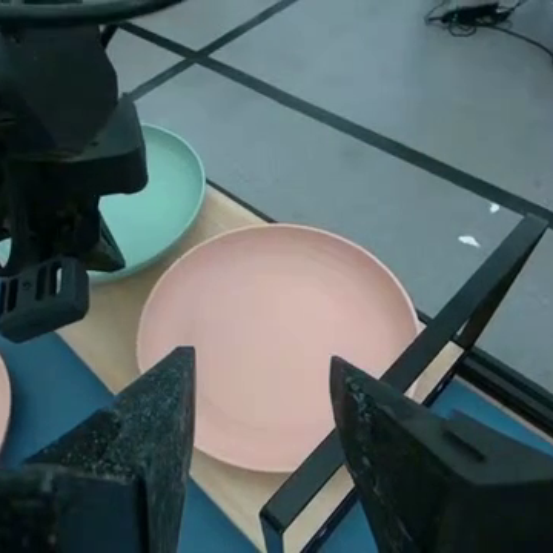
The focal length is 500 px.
The remaining forward travel before the fingers are even with the pink plate seen at (275, 338) is 24 cm.
The arm's lateral step to align the jaws with the pink plate seen at (275, 338) is 4 cm right.
